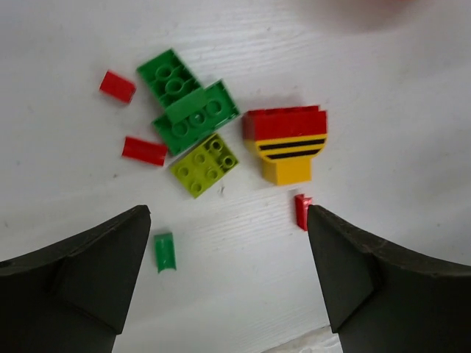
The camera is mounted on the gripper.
A tight bounding box around the striped block at (x=285, y=140) must grow to also include the lime brick at (x=206, y=165). Which side edge has to be pushed outward, the left or right one? left
If I drag the striped block at (x=285, y=140) straight away from the lime brick at (x=206, y=165), which way does it move in the image, left or right? right
